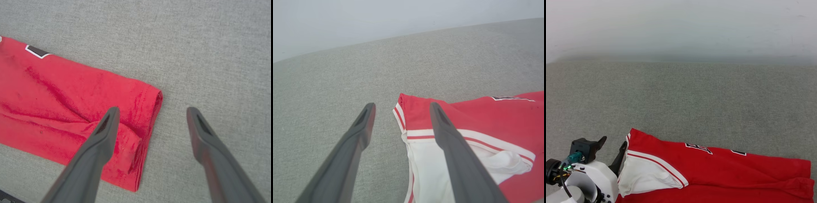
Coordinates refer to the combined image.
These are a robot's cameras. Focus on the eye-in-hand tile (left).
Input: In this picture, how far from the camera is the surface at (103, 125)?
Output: 4 inches
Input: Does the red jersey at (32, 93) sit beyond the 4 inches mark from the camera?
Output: yes
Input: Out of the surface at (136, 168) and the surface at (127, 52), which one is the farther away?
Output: the surface at (127, 52)
